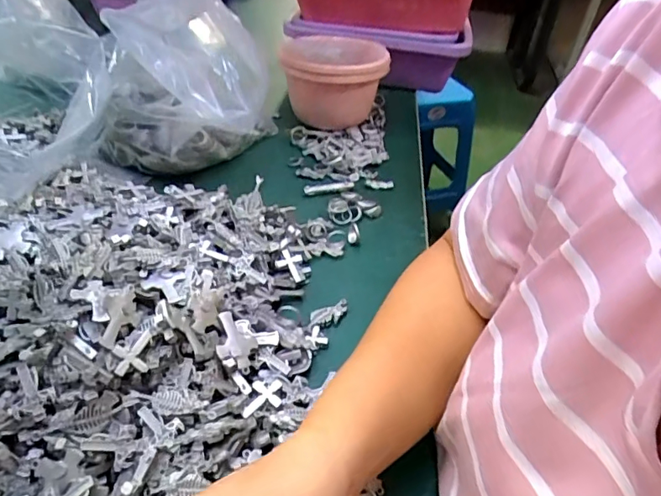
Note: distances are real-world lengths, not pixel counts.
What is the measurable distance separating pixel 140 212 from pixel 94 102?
14.9 cm

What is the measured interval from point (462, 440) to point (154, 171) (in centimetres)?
46.2

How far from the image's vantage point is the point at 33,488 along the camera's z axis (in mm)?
292

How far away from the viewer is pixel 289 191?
57.5 cm

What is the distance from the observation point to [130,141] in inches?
22.10

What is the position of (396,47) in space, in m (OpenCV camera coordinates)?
(0.091, -0.275, 0.700)

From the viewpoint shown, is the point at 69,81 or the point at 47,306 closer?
the point at 47,306

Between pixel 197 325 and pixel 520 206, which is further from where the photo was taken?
pixel 197 325

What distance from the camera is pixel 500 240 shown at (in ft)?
0.923

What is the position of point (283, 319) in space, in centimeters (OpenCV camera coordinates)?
(-3.9, 5.9, 42.9)

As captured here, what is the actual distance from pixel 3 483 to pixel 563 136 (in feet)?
1.153

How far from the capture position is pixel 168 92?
1.716 ft

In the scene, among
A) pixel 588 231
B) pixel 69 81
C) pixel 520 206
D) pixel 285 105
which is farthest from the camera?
pixel 285 105

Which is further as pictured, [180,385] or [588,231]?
[180,385]

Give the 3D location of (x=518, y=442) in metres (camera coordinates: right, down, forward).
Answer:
(0.080, 0.082, 0.217)

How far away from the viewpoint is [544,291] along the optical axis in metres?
0.225

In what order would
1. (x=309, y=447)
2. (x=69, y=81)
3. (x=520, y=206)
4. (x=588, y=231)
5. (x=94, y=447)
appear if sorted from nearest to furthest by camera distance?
(x=588, y=231) → (x=309, y=447) → (x=520, y=206) → (x=94, y=447) → (x=69, y=81)

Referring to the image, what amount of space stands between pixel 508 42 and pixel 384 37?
2183mm

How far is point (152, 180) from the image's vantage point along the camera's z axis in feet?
1.932

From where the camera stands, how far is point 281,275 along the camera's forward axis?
47.1cm

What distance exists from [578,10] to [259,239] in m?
2.205

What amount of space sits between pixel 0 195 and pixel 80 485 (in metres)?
0.299

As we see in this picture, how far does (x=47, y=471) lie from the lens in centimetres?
29.0
